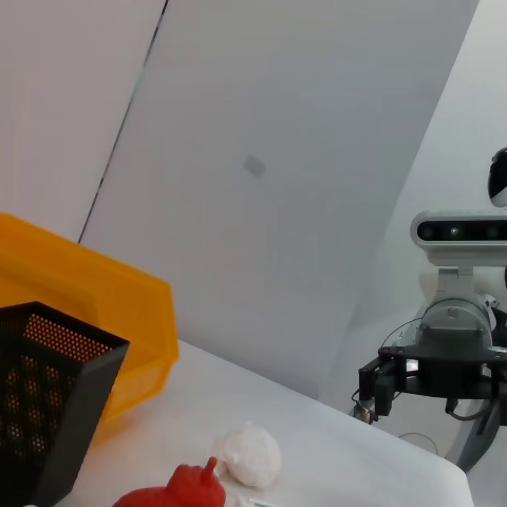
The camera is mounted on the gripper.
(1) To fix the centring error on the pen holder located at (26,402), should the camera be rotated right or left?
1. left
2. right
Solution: 1.
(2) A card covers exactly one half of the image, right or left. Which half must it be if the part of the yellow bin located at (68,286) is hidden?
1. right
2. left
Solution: 2.
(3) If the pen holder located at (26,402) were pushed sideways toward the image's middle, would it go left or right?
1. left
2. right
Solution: 2.
